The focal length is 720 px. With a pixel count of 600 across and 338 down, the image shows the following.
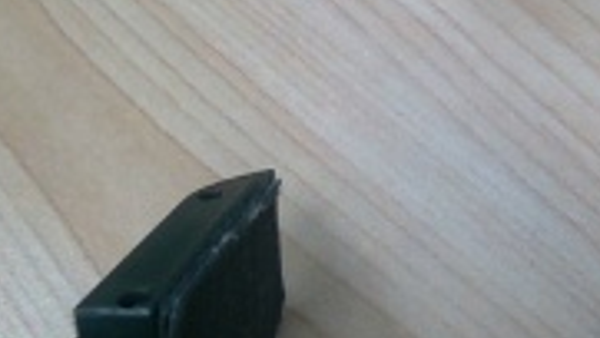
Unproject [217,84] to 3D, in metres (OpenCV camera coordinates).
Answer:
(-0.014, -0.015, 0.131)

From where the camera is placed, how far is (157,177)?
0.12 metres

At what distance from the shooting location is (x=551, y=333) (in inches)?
3.85

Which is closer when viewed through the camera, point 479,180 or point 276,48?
point 479,180

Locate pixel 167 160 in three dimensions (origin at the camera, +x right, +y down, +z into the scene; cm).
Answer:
(-2.1, -0.1, 12.5)

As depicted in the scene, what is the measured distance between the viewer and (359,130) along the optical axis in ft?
0.40

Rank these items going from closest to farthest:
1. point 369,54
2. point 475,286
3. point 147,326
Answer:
point 147,326 → point 475,286 → point 369,54

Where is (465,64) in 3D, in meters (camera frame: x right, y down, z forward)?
(0.029, -0.018, 0.125)

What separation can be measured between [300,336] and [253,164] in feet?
0.10

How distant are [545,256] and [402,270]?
0.02 metres

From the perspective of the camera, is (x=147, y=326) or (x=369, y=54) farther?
(x=369, y=54)

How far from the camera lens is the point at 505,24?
0.13 meters

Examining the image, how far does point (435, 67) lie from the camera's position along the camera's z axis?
125mm

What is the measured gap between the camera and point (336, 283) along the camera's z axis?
0.11m

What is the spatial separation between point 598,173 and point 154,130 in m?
0.07

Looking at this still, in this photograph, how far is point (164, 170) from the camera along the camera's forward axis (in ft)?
0.41

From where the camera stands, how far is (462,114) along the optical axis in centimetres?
11.9

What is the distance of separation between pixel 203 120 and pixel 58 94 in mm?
27

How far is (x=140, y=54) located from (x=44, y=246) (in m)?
0.04

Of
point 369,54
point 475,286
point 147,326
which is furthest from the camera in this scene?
point 369,54

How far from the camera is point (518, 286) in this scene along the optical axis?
0.10 meters

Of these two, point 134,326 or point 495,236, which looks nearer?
point 134,326
